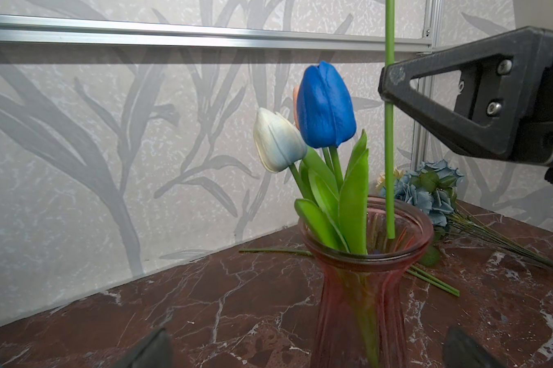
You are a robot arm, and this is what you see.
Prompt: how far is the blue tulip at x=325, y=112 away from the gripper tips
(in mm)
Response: About 94 mm.

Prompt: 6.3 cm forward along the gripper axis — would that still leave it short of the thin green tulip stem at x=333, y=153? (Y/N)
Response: Y.

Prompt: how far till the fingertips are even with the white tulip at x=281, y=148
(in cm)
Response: About 11.9 cm.

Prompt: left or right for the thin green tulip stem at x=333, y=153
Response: My answer: right.

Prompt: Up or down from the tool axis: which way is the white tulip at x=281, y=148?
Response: Go up.

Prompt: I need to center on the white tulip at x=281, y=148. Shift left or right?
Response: left

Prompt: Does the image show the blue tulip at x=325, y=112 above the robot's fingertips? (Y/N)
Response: Y.

